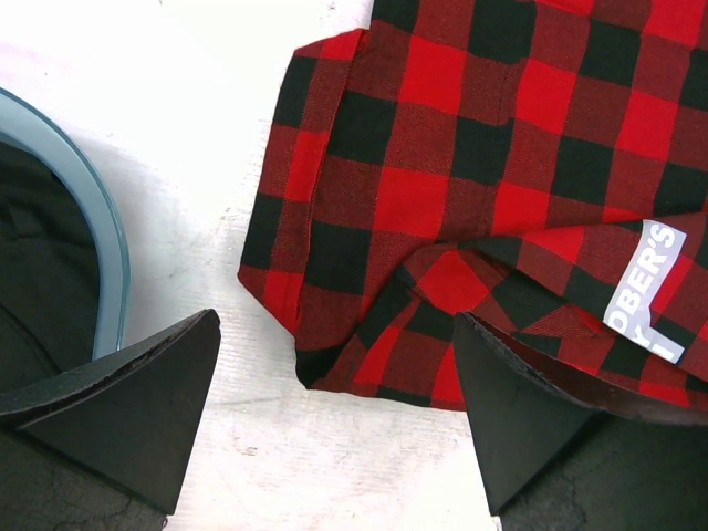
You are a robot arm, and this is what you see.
> distance camera the surface at x=134, y=458
9 cm
> Where along the depth axis is the surface at x=116, y=357, counting from the camera?
10 cm
> What's the z-distance of the shirt at x=441, y=165 from the camera?
26 cm
> How much distance separates the camera from the grey label at x=641, y=285?
27 cm
> From the shirt at x=441, y=165, how far is the grey label at x=641, y=285?
15 cm
